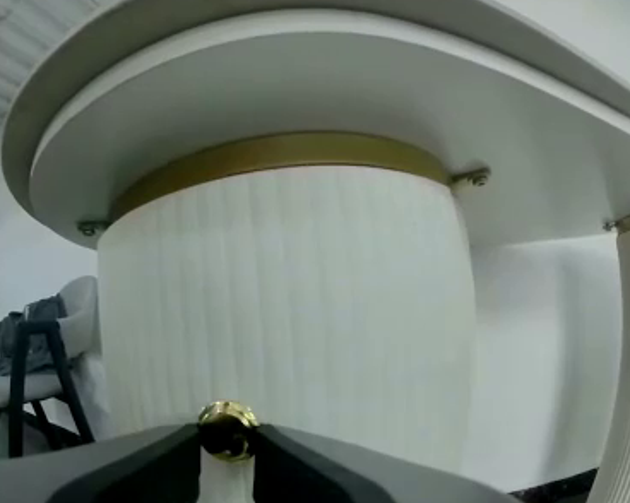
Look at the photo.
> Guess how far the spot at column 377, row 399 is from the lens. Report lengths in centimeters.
The depth is 11.4 cm.
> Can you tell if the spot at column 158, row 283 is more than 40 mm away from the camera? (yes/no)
Yes
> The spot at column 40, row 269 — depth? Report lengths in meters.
Somewhere near 0.759 m.
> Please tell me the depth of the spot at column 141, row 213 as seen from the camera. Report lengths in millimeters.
Somewhere near 123 mm.
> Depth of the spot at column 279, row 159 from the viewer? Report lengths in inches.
The spot at column 279, row 159 sits about 5.0 in away.
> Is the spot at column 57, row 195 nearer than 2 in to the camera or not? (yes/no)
No
